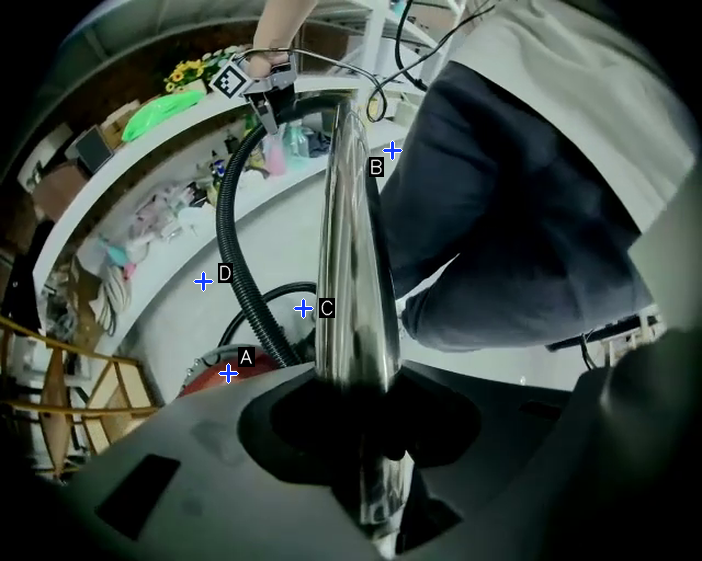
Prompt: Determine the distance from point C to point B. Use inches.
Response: 61.3 in

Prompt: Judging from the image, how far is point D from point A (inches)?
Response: 26.9 in

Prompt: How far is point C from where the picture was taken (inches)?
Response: 25.4 in

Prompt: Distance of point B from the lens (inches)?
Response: 50.9 in

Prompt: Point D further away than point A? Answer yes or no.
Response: yes

